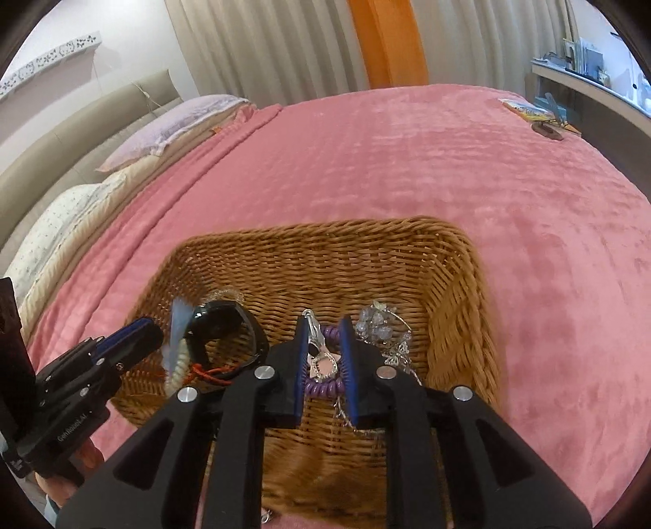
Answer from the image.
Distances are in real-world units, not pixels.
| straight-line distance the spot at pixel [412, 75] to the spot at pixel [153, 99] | 66.9 inches |
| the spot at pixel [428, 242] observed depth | 6.6 inches |
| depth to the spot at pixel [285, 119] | 33.3 inches |
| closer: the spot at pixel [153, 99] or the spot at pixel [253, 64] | the spot at pixel [153, 99] |
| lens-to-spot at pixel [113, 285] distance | 14.4 inches |
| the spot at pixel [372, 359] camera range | 3.5 inches |
